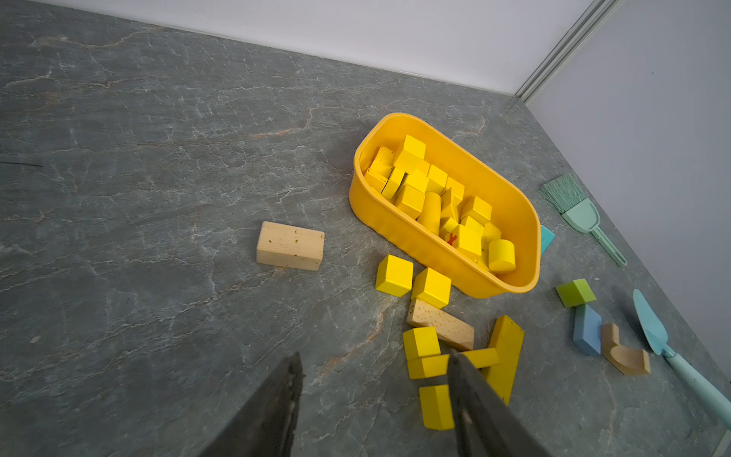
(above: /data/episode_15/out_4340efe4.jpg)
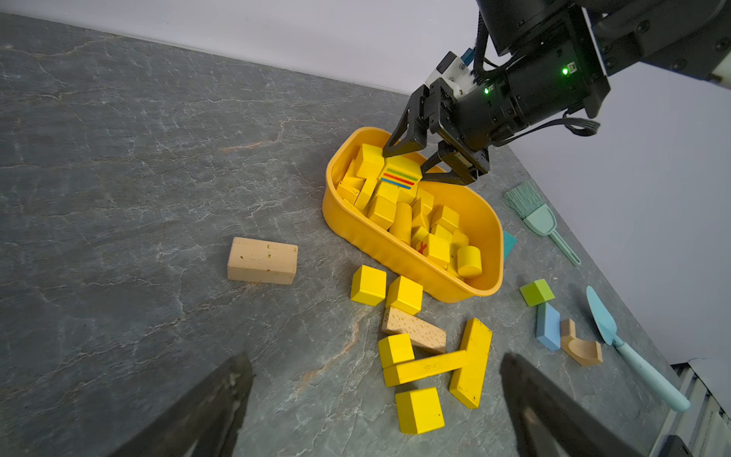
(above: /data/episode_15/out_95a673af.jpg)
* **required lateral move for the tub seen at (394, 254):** right
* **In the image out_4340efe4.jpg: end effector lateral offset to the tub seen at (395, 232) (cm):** right 3
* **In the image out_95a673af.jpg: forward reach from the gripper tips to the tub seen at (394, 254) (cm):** 18
